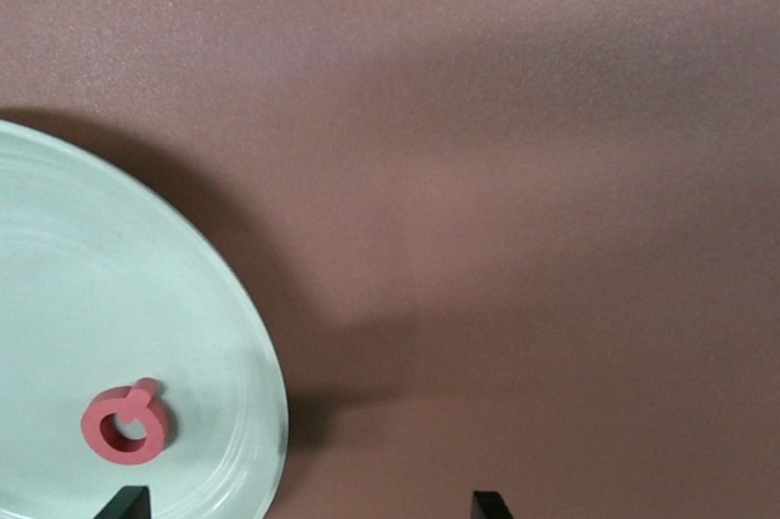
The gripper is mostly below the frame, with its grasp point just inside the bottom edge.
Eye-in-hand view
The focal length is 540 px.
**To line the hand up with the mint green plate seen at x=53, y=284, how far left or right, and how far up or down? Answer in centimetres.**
Go 9.7 cm to the left and 6.9 cm up.

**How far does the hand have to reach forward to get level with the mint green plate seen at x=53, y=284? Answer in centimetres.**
3.9 cm in the pointing direction.

